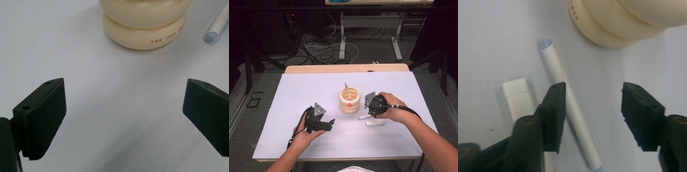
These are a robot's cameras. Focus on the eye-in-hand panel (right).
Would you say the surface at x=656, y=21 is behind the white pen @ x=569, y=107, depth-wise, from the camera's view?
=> no
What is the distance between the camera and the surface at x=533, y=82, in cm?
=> roughly 15.3 cm
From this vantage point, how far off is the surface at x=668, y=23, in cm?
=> roughly 10.0 cm
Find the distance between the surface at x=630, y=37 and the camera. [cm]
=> roughly 13.2 cm
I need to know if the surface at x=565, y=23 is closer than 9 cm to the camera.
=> no
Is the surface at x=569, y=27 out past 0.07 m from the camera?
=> yes
